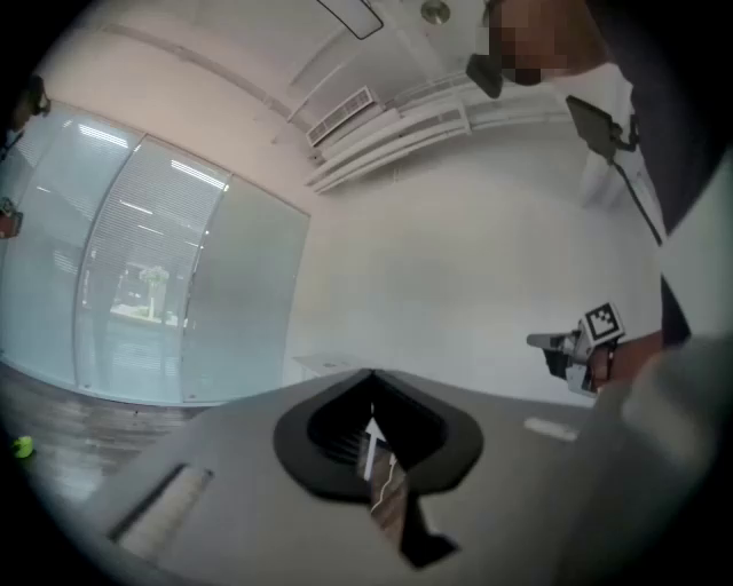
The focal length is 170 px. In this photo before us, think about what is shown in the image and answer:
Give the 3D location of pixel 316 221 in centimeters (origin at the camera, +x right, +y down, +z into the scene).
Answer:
(-60.9, -83.9, 196.0)

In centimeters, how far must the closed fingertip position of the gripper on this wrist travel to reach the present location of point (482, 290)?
111.3

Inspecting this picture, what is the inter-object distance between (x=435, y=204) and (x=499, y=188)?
0.506 metres

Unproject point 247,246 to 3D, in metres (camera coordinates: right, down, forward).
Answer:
(-1.098, -0.408, 1.385)

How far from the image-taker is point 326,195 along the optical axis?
80.95 inches

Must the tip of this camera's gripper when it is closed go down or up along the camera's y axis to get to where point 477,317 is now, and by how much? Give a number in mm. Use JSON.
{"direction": "down", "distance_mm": 114}

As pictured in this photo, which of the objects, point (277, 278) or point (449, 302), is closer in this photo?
point (449, 302)

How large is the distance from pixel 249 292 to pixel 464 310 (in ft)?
5.794

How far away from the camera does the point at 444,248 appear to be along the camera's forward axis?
1174 millimetres

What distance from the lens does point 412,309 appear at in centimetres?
124.9

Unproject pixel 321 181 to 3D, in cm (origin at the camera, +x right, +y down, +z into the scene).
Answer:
(-52.1, -124.6, 173.9)

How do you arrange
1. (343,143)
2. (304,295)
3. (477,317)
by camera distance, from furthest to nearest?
(304,295) > (343,143) > (477,317)

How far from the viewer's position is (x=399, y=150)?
126.7 cm

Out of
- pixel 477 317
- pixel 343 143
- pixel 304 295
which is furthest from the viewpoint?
pixel 304 295

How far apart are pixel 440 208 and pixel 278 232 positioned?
1.540 meters

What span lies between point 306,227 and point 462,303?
1762mm

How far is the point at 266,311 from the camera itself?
1558 millimetres

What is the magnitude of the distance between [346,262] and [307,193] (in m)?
0.996

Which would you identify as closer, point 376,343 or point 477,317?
point 477,317

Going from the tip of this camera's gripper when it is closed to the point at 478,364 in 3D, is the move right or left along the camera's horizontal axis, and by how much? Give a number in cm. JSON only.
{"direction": "right", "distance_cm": 67.1}

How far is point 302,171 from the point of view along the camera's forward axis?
68.69 inches

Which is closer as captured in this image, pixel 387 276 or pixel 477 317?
pixel 477 317

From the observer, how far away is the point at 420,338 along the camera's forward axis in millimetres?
1174

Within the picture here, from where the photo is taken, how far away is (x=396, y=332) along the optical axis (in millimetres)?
1293

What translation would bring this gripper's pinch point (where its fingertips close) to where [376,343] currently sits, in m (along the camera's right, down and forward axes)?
(0.066, 0.384, 1.268)

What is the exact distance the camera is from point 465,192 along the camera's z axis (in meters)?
1.127

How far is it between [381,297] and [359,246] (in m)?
0.592
